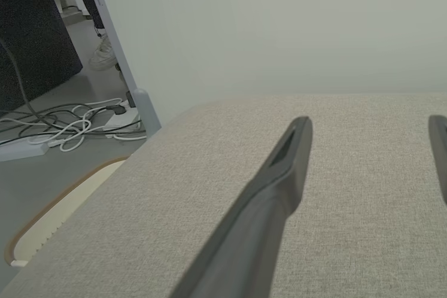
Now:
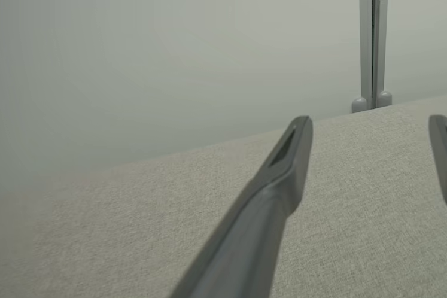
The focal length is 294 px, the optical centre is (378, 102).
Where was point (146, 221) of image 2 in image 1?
[354, 120]
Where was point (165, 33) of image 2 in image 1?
[350, 13]
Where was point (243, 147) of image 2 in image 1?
[403, 95]
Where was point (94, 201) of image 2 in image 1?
[320, 106]
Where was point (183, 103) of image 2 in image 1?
[349, 66]
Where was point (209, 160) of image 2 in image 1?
[383, 98]
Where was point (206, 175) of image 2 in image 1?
[384, 105]
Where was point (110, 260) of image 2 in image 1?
[340, 132]
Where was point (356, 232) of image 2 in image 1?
out of view
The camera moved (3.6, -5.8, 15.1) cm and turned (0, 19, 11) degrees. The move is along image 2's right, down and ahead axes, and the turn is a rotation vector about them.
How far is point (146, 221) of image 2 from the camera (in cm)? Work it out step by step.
Match in image 1: (354, 120)
Lens distortion: too large to triangulate
Depth: about 24.8 cm
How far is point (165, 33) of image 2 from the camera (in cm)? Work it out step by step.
Match in image 1: (350, 13)
Lens distortion: too large to triangulate
Depth: about 50.5 cm
